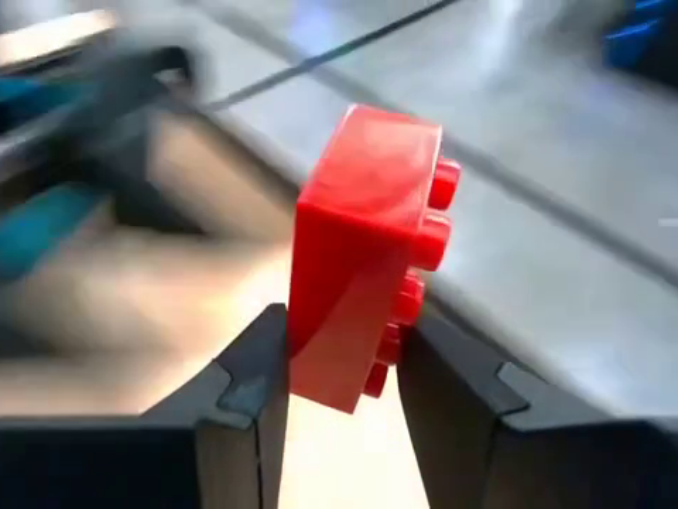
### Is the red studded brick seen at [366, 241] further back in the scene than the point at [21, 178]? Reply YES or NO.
NO

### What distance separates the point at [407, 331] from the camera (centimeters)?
Estimated at 9.5 cm.

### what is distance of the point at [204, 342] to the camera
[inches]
I'd estimate 13.3 in.

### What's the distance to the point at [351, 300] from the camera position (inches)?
Around 3.4 in.

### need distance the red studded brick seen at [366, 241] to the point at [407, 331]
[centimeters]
Somewhere around 2.7 cm.

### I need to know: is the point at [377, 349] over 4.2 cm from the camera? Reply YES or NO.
YES

